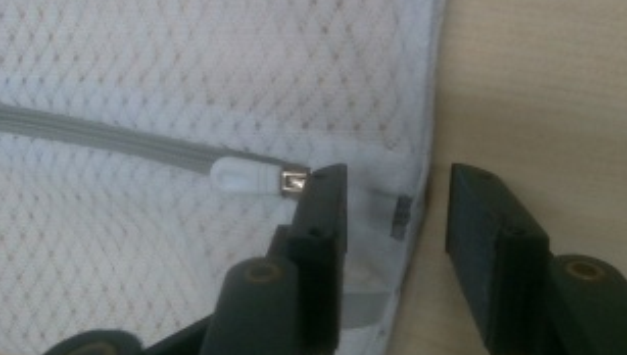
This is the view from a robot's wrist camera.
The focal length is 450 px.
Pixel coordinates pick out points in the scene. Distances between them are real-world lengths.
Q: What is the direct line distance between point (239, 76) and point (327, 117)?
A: 1.0 in
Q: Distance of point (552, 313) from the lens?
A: 2.5 in
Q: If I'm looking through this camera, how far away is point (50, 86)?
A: 6.0 in
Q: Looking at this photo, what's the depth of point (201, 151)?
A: 4.9 in
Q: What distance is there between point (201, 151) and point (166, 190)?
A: 0.7 in
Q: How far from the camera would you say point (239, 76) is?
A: 4.6 in
